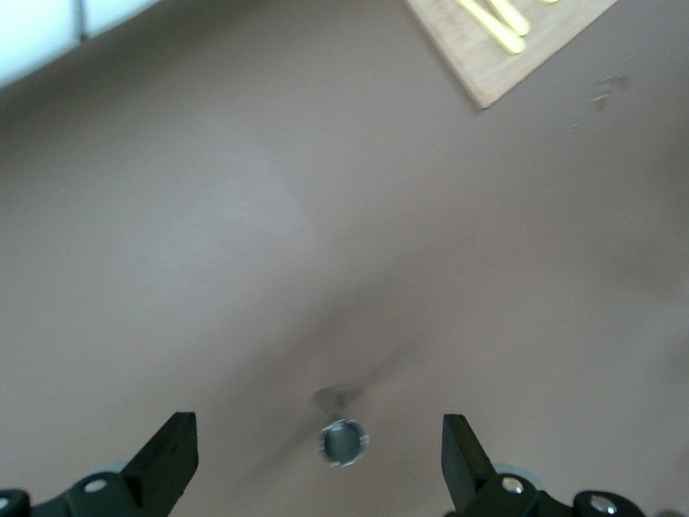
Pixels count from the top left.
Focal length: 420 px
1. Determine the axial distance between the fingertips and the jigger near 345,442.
35.8 centimetres.
